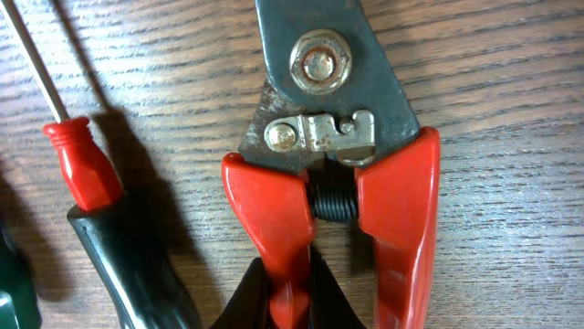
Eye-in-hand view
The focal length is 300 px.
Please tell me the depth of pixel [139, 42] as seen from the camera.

Looks like 2.9 in.

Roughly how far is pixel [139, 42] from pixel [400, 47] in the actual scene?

roughly 2.5 in

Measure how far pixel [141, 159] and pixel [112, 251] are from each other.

Looks like 1.1 in.

